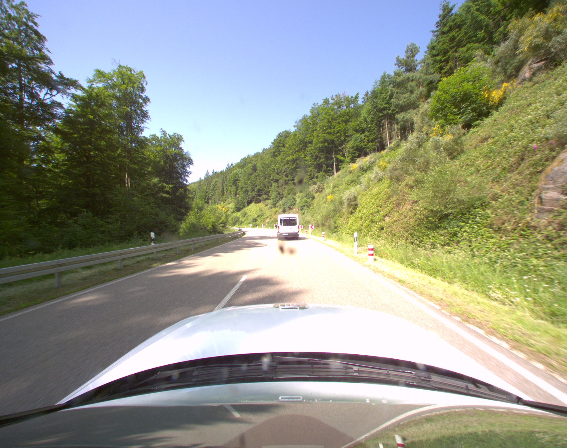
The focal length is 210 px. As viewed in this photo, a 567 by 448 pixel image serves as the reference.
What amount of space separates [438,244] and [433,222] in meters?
1.11

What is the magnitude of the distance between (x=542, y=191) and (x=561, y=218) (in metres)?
0.88

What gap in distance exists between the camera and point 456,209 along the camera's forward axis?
7459 mm

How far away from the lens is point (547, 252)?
15.5 ft

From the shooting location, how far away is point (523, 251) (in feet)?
18.0

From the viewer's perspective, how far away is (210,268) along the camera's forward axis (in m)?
7.72

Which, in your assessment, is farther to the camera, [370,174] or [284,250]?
[370,174]

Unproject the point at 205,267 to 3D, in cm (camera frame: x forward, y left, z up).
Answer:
(777, 301, -162)

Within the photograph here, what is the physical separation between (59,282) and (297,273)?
249 inches

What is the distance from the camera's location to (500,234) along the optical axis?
21.2ft

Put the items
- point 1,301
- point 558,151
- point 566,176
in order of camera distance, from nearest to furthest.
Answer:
1. point 1,301
2. point 566,176
3. point 558,151

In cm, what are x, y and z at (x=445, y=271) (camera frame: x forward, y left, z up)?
(635, -473, -143)

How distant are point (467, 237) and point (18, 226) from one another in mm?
16968

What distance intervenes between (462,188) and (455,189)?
0.45 m

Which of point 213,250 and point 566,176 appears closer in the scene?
point 566,176

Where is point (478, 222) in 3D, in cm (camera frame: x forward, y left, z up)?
(720, -648, 0)

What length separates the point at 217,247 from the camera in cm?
1543

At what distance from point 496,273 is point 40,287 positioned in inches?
465

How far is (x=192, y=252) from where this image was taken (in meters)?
12.1

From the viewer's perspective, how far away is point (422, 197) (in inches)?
325

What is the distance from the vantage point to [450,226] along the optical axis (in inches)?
319

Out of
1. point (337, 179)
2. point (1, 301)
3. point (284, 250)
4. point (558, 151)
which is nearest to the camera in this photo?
point (1, 301)

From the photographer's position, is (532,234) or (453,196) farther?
(453,196)
